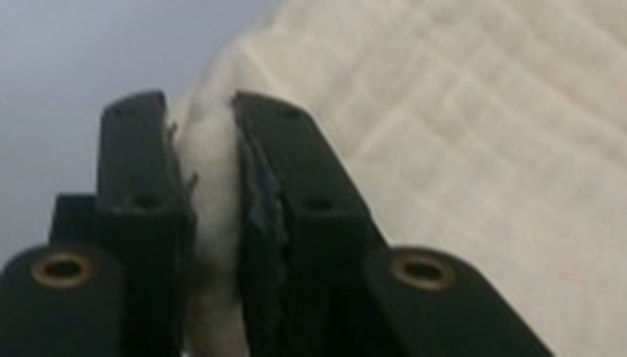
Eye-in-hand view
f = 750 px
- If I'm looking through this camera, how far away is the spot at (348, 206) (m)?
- 0.09 m
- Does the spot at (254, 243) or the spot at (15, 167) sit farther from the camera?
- the spot at (15, 167)
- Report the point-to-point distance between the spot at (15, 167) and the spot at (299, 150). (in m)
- 0.20 m
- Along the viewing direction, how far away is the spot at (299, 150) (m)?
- 0.10 m
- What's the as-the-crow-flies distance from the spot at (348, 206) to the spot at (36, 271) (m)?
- 0.04 m
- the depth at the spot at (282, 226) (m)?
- 0.09 m
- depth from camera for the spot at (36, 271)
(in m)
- 0.07 m
